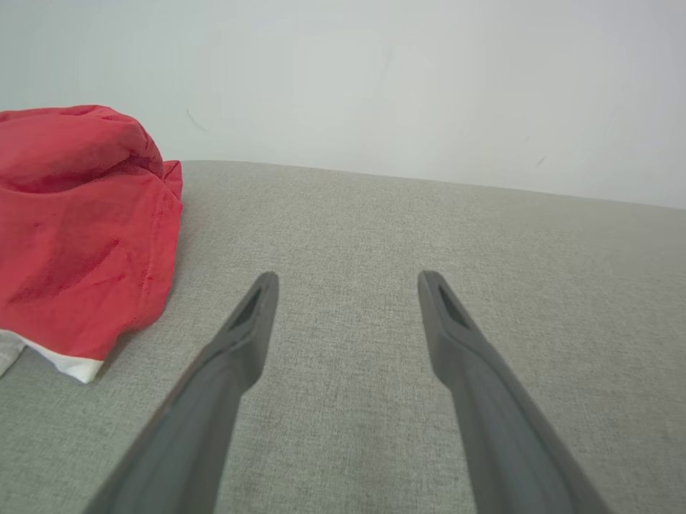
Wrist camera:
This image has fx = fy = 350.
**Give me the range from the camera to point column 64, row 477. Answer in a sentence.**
It's roughly 15.5 centimeters from the lens.

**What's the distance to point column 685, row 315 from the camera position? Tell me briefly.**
Somewhere near 24.3 centimeters.

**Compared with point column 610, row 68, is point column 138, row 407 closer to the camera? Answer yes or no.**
yes

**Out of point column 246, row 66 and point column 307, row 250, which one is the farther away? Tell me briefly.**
Probably point column 246, row 66.

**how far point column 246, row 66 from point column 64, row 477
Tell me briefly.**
56.0 centimeters

